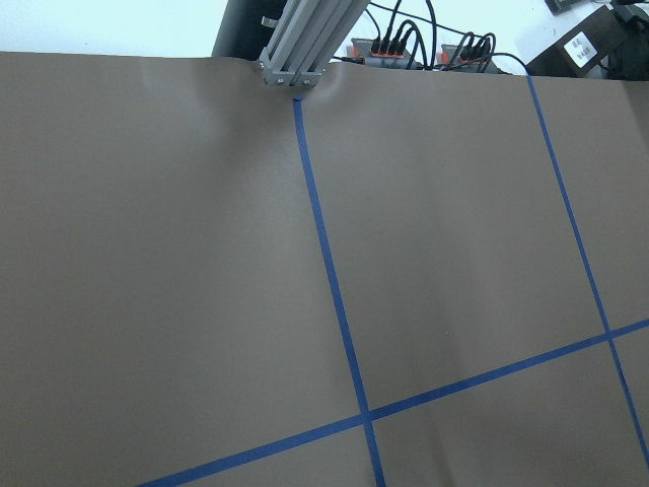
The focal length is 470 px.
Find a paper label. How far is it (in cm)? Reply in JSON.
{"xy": [580, 50], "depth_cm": 85.7}
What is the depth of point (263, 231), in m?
0.48
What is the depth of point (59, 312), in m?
0.39
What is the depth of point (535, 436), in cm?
55.6
